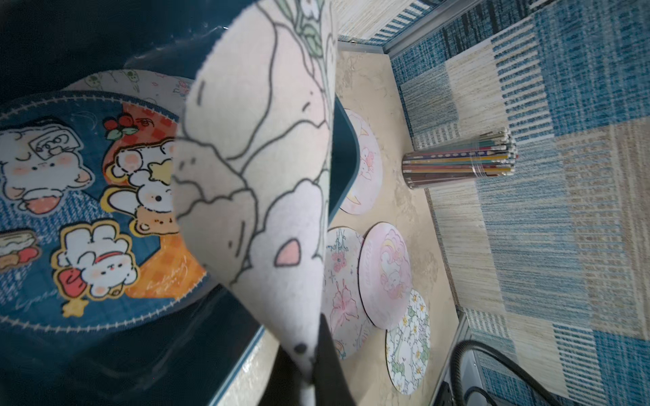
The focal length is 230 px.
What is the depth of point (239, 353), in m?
0.18
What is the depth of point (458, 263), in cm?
63.3
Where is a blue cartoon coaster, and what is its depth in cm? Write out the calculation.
Pixel: (100, 268)
Endpoints: (103, 92), (103, 330)
Size in the image = 330 − 92 = 238 px
Physical size ≈ 17.6 cm
Distance from the camera = focal length × physical size / size in the image = 230 × 17.6 / 238 = 17.0 cm
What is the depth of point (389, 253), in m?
0.44
